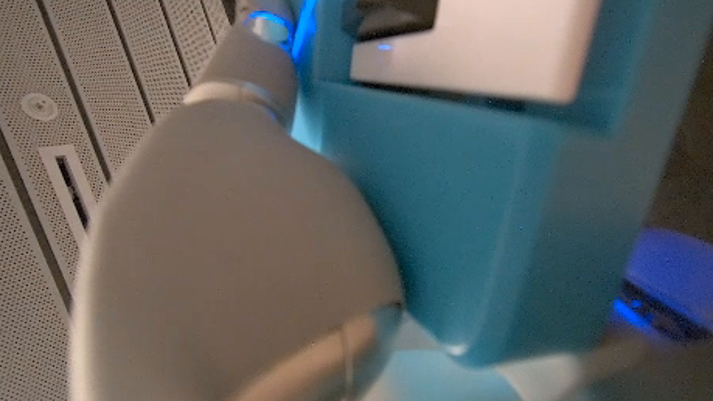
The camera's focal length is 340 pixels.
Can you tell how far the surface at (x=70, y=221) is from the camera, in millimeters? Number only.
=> 1072
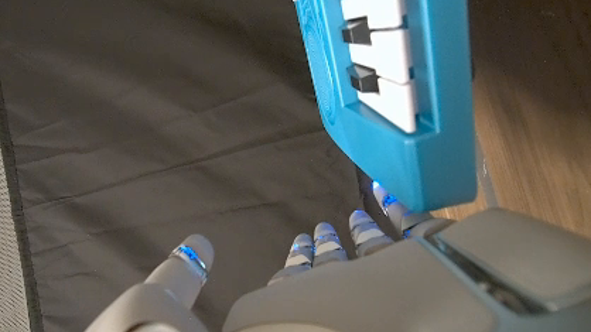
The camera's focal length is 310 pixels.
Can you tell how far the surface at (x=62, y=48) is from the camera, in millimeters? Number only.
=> 675
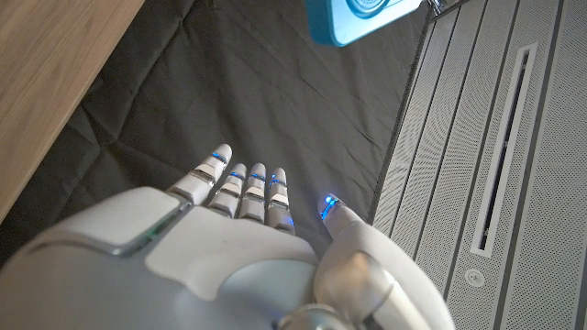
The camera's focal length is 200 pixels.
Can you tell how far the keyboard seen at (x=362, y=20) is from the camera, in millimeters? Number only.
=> 166
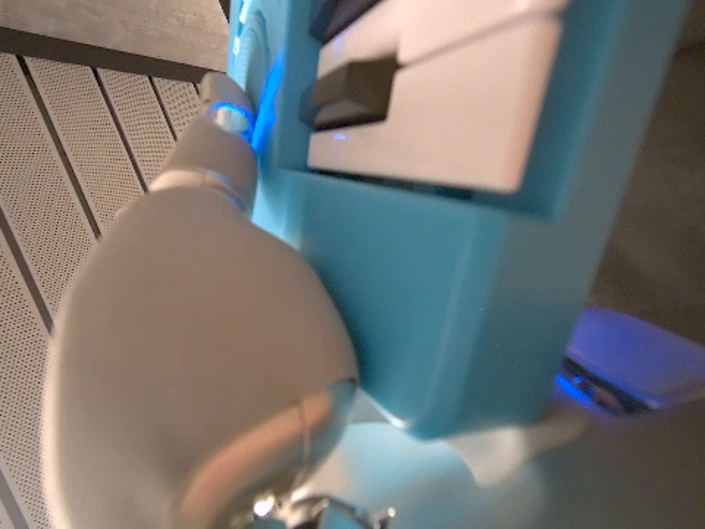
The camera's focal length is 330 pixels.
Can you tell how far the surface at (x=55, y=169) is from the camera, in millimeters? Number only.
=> 988
